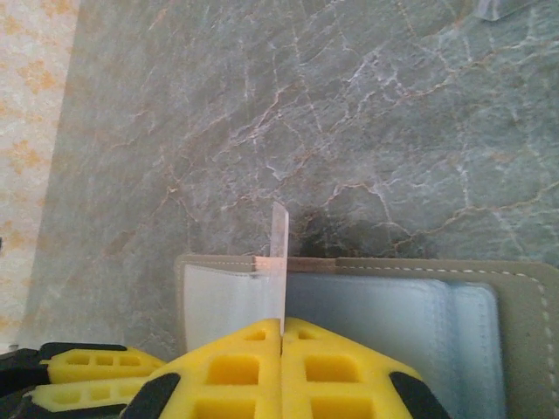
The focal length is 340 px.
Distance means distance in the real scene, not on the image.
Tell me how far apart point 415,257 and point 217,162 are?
11.9 centimetres

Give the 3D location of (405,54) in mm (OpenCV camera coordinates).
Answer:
(40, -50, 111)

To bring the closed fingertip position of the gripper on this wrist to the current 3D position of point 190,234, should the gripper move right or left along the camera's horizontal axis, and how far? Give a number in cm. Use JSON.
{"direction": "left", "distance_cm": 5.3}

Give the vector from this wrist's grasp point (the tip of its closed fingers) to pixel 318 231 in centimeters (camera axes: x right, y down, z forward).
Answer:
(1.3, -2.6, 3.3)

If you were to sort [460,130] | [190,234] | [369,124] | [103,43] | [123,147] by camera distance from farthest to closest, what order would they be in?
1. [103,43]
2. [123,147]
3. [190,234]
4. [369,124]
5. [460,130]

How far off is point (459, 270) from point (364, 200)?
0.120 feet

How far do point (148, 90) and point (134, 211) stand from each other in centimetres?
10.1

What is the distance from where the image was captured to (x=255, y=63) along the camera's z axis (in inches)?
6.78

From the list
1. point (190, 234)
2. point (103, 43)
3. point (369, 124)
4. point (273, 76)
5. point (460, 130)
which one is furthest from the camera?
point (103, 43)

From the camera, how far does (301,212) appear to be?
134 millimetres

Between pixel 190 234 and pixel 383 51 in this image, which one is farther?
pixel 190 234

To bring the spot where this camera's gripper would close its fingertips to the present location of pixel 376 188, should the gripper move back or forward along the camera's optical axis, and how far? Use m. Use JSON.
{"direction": "forward", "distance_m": 0.018}

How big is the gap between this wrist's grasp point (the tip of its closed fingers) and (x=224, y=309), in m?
0.066

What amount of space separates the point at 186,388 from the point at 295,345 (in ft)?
0.082

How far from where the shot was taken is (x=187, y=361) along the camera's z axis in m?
0.068

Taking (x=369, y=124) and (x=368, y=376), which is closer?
(x=368, y=376)

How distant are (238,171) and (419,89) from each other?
0.302 ft

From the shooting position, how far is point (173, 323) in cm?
19.4

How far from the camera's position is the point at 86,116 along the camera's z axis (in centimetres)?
42.1

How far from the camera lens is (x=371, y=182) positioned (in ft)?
0.372

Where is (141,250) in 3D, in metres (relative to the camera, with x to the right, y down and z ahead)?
(-0.100, 0.031, 0.240)

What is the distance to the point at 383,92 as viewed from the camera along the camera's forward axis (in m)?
0.115

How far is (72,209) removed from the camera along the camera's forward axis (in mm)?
401

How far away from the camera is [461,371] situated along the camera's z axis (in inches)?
3.13

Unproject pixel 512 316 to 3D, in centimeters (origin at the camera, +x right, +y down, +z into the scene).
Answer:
(5.4, 2.6, 8.0)

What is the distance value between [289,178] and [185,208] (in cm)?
8.6
